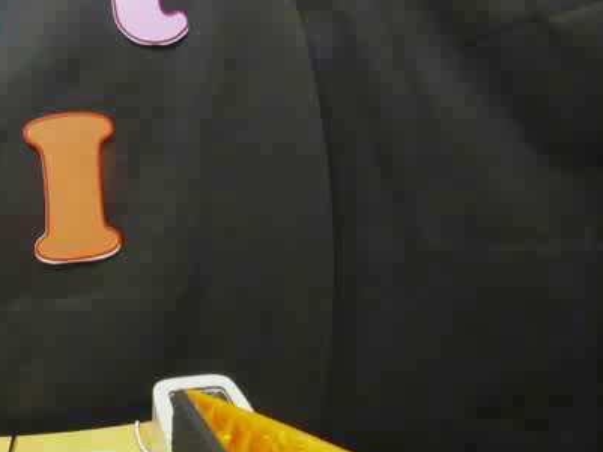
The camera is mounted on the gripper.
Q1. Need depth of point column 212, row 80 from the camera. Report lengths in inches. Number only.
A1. 37.2

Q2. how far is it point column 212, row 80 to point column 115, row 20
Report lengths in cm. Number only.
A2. 24.5

